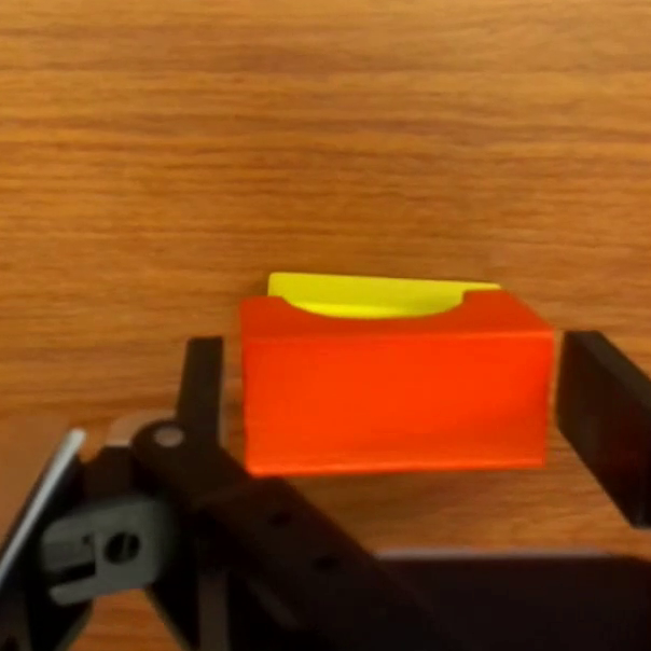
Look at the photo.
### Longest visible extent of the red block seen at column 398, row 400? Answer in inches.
~2.4 in

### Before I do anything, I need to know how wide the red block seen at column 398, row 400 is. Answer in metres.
~0.030 m

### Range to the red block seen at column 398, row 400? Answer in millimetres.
~154 mm

